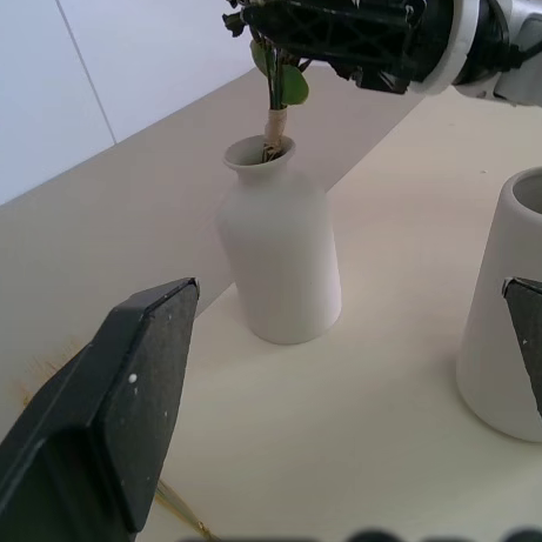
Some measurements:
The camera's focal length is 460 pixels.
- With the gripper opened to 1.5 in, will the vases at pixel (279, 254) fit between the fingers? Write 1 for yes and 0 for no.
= 0
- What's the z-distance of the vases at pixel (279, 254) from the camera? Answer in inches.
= 12.1
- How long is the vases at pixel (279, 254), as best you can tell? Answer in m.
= 0.154
